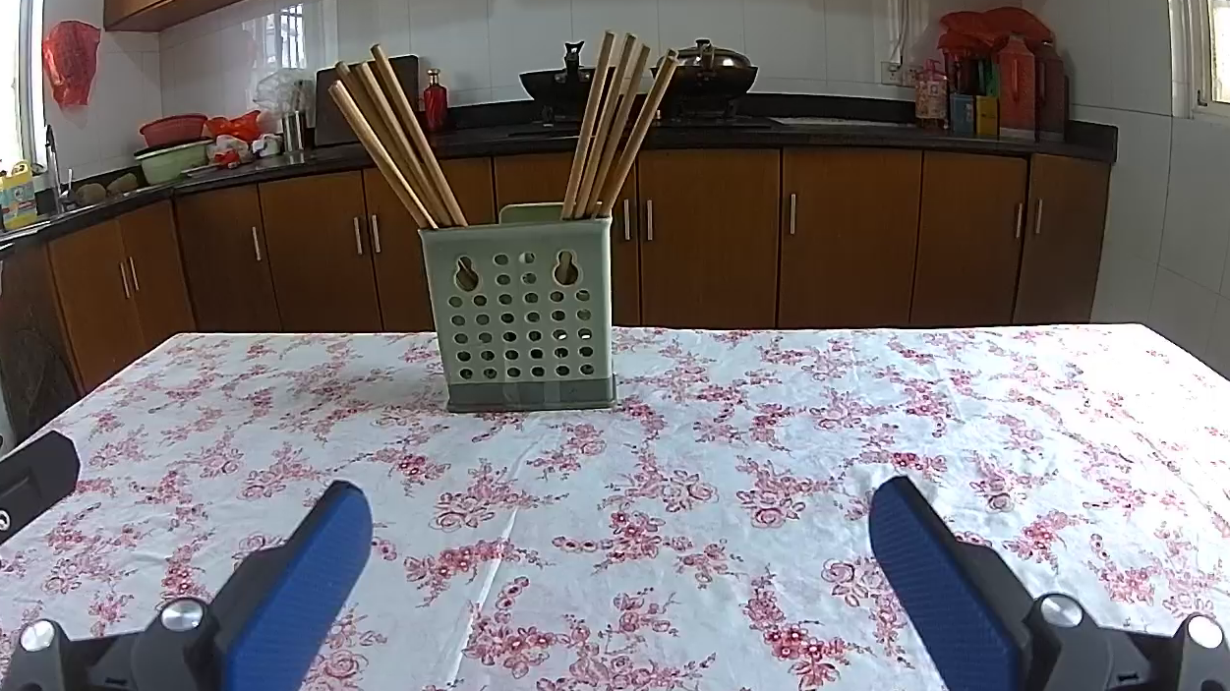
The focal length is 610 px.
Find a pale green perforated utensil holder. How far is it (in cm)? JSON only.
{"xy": [523, 293], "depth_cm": 40.3}
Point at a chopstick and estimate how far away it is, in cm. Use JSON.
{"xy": [577, 159], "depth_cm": 35.6}
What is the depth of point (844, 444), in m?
0.376
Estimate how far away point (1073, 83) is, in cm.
152.3
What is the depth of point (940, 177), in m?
1.449
